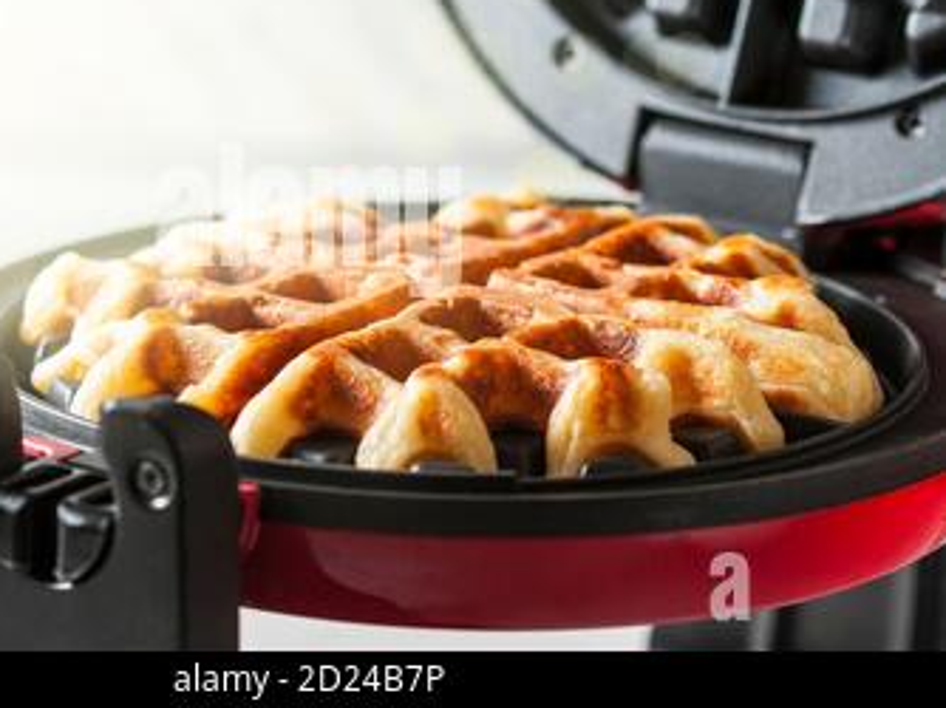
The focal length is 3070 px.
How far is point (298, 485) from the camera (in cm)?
58.1
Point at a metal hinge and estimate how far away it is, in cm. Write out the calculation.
Location: (723, 177)
Endpoints: (638, 154), (797, 196)
Apparent size = sqrt((797 - 638)**2 + (196 - 154)**2) = 164 px
Physical size ~ 4.2 cm
Distance from the camera = focal length * physical size / apparent size = 3070 * 4.2 / 164 = 78.6 cm
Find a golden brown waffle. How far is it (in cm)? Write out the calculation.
Location: (457, 335)
Endpoints: (24, 318), (865, 361)
Apparent size = sqrt((865 - 24)**2 + (361 - 318)**2) = 842 px
Physical size ~ 17.9 cm
Distance from the camera = focal length * physical size / apparent size = 3070 * 17.9 / 842 = 65.3 cm
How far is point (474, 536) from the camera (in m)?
0.57
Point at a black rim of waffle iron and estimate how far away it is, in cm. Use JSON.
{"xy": [457, 494], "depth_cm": 57.8}
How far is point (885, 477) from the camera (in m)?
0.61
